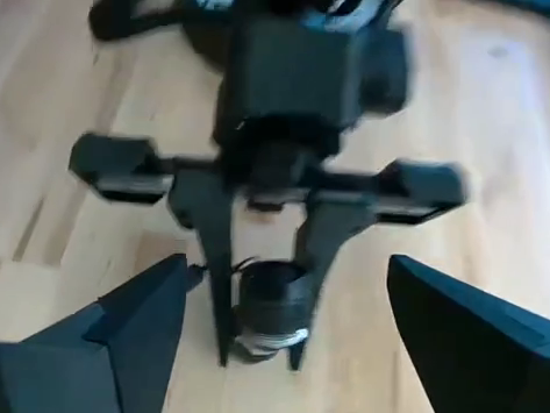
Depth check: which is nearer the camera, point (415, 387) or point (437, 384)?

point (437, 384)

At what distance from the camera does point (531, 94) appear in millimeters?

385 millimeters

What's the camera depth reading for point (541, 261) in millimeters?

299 millimeters

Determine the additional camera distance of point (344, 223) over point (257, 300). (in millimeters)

35 millimeters

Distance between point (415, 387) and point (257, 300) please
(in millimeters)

166 millimeters

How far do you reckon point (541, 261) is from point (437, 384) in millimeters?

279 millimeters

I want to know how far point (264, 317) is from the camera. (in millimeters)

131 millimeters

